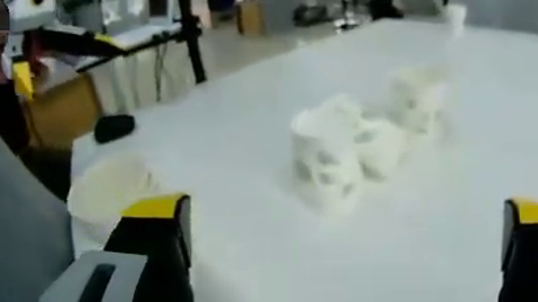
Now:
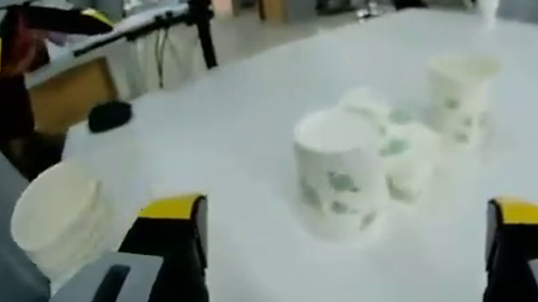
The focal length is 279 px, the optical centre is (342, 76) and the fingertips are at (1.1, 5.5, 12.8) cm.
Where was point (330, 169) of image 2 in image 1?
[319, 153]
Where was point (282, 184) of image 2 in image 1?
[279, 173]
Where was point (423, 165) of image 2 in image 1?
[390, 153]
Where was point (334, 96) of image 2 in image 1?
[317, 102]
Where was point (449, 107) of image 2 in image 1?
[409, 107]
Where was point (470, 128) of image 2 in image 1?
[428, 123]
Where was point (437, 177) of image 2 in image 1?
[402, 162]
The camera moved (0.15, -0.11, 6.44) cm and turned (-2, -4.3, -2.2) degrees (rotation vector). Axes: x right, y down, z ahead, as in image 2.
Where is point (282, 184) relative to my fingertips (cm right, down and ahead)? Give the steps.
Same point in image 1: (279, 173)
Lens distortion: small
Without the rotation = (279, 173) rotated by (2, 4.3, 2.2) degrees = (298, 159)
Disparity in y = 159 - 184 = -25 px
Pixels from centre = 159 - 76 = 83 px
Depth = (focal length * move down - pixels from centre * move ahead) / disparity = (279 * (-0.11) - 83 * 6.44) / (-25) = (-30.69 - 534.52) / (-25) = -565.21 / (-25) = 22.6 cm
Right of the camera: about -5.3 cm
Down from the camera: about 9.4 cm
From the fingertips = (right, down, depth) - fingertips = (-5.3, 9.4, 22.6) - (1.1, 5.5, 12.8) = (-6.4, 3.9, 9.8) cm
Between the fingers? no
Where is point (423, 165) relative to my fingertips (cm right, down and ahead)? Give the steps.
Same point in image 1: (390, 153)
Lens distortion: too large to triangulate
Depth by eye: about 20.8 cm
Right of the camera: about 6.5 cm
Down from the camera: about 7.1 cm
From the fingertips = (right, down, depth) - fingertips = (6.5, 7.1, 20.8) - (1.1, 5.5, 12.8) = (5.4, 1.6, 8.0) cm
Between the fingers? no
